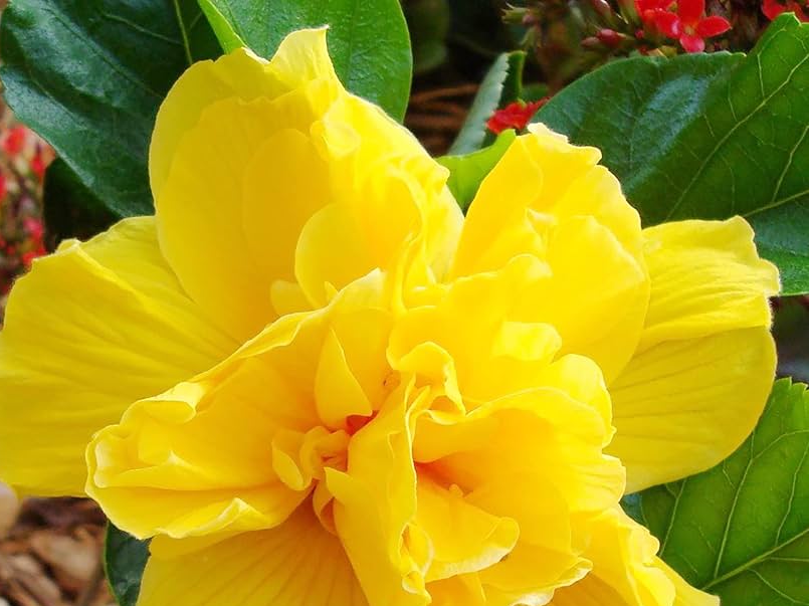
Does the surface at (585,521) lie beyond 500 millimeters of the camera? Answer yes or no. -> No.
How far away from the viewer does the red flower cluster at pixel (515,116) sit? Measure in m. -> 0.365
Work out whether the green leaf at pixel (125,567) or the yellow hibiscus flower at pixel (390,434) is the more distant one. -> green leaf
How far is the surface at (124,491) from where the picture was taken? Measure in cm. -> 27.2
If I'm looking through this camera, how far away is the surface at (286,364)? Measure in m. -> 0.283
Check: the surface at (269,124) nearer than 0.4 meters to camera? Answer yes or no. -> Yes.
